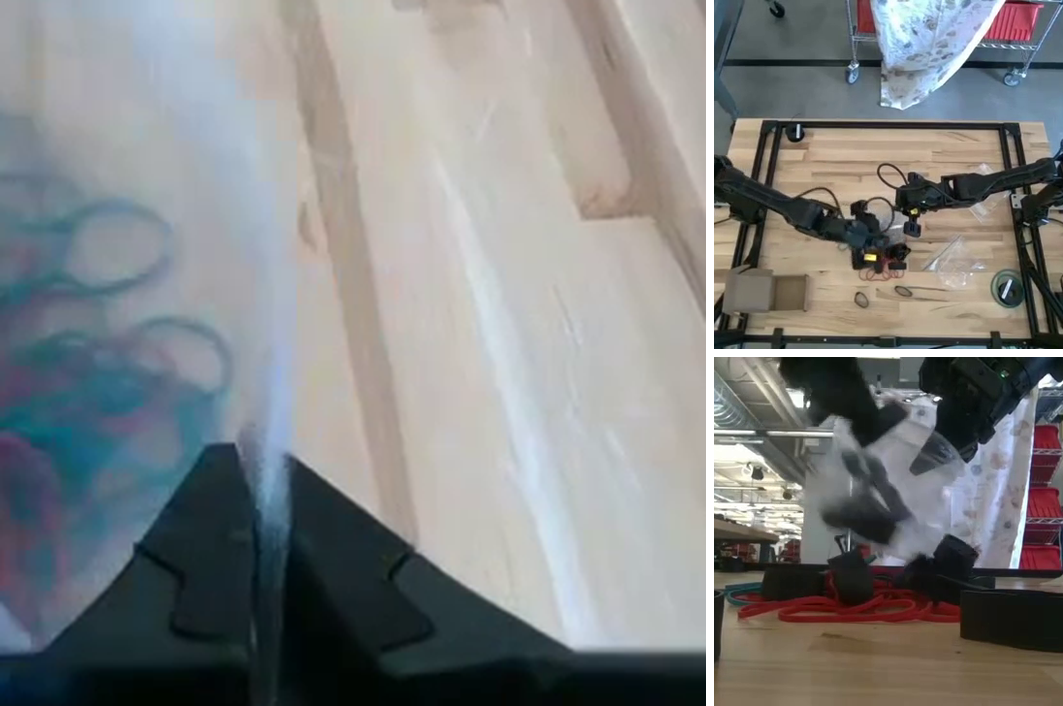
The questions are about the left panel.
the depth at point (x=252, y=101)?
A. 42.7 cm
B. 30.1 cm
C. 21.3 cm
B
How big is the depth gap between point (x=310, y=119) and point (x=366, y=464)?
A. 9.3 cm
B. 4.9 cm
B
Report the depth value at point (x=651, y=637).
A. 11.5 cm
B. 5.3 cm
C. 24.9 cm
C
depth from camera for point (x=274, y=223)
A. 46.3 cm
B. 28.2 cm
B
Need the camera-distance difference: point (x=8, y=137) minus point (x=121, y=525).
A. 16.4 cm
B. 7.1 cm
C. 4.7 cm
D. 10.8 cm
C
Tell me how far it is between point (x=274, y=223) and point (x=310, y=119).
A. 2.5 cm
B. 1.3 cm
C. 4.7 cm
C
